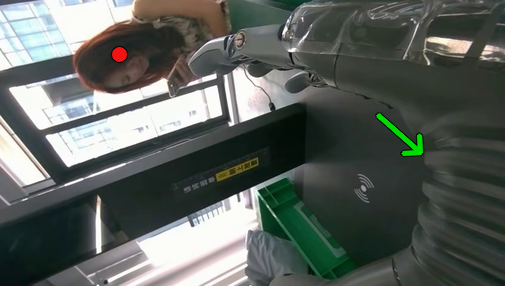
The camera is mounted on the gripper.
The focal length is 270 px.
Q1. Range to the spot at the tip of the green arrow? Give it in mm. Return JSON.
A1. {"estimate_mm": 316}

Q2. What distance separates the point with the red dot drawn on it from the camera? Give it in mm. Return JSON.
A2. {"estimate_mm": 750}

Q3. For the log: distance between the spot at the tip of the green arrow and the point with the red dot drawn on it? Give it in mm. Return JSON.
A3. {"estimate_mm": 767}

